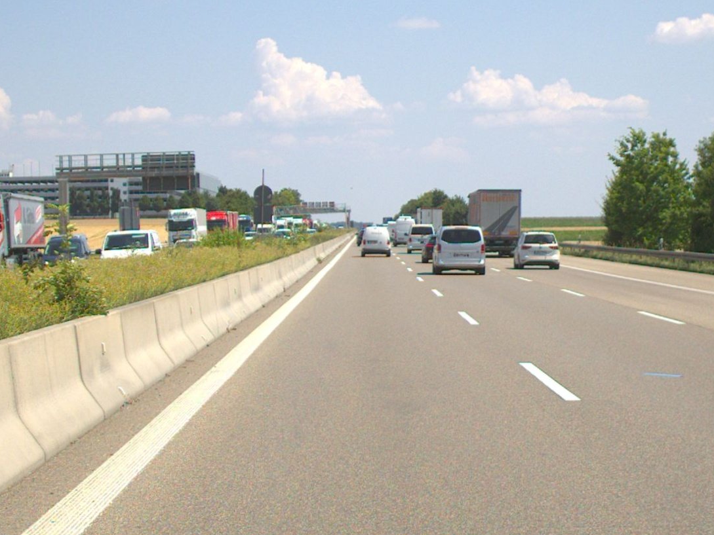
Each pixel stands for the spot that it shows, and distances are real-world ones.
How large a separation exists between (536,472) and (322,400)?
20.9 feet

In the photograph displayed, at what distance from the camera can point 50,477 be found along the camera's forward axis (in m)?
14.0

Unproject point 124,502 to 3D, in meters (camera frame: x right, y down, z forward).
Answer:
(-1.34, 1.34, 12.91)

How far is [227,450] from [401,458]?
1.27m

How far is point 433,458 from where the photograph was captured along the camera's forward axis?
15.5 metres

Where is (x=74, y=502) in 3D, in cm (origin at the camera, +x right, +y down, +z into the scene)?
(-161, 133, 1286)

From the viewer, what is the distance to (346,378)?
24070mm

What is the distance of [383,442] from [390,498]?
351 centimetres

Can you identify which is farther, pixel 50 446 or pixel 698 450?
pixel 698 450

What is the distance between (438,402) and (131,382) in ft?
9.15

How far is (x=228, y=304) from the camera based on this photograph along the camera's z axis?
112 ft

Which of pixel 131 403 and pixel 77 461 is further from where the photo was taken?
pixel 131 403

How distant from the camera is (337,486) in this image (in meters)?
13.8

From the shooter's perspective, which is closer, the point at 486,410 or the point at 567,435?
the point at 567,435

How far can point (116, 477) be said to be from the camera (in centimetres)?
1426

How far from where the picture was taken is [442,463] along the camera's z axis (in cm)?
1512

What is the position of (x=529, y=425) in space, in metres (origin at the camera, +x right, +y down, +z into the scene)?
(1.41, 1.28, 18.33)

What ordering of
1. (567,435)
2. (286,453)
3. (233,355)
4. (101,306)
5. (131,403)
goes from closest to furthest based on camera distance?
(286,453) < (567,435) < (131,403) < (101,306) < (233,355)

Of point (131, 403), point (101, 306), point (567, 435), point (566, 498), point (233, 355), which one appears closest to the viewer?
point (566, 498)

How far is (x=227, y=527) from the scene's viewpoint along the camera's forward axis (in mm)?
11888

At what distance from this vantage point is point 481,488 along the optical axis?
13.8 meters

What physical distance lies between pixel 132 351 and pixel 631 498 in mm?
8577

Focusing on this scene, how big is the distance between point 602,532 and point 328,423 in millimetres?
6991
